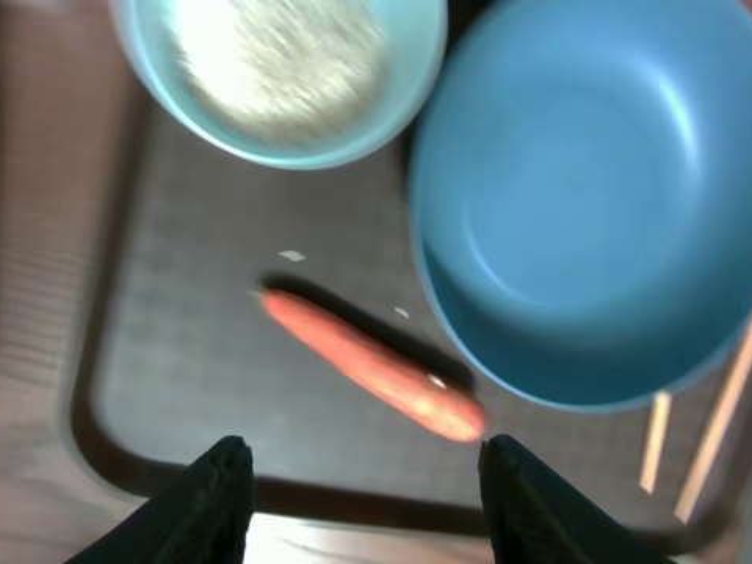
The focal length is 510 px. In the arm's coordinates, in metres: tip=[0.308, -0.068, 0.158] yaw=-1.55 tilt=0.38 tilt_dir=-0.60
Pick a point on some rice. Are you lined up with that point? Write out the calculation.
Rice: pixel (284, 57)
Spot straight below the gripper: (289, 308)
Gap right in the image ≈ -0.001 m
Gap up in the image ≈ 0.112 m
Image right, in the arm's axes = (cos(yaw), sin(yaw)) = (cos(-1.55), sin(-1.55)) = (0.021, -1.000)
Image up, in the arm's axes = (-sin(yaw), cos(yaw)) = (1.000, 0.021)
Move = gap right × image right + gap up × image up = -0.001 × (0.021, -1.000) + 0.112 × (1.000, 0.021) = (0.112, 0.003) m
Goal = tip + move = (0.308, -0.068) + (0.112, 0.003) = (0.420, -0.065) m
Length of the move = √(0.112² + 0.003²) = 0.112 m
Lined up (within 0.02 m)? 0.112 ≥ 0.02, so no
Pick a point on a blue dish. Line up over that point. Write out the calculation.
Blue dish: pixel (607, 169)
Spot straight below the gripper: (289, 308)
Gap right in the image ≈ 0.173 m
Gap up in the image ≈ 0.069 m
Image right, in the arm's axes = (cos(yaw), sin(yaw)) = (cos(-1.55), sin(-1.55)) = (0.021, -1.000)
Image up, in the arm's axes = (-sin(yaw), cos(yaw)) = (1.000, 0.021)
Move = gap right × image right + gap up × image up = 0.173 × (0.021, -1.000) + 0.069 × (1.000, 0.021) = (0.073, -0.172) m
Goal = tip + move = (0.308, -0.068) + (0.073, -0.172) = (0.381, -0.240) m
Length of the move = √(0.073² + (-0.172)²) = 0.187 m
Lined up to begin with (within 0.02 m)? 0.187 ≥ 0.02, so no
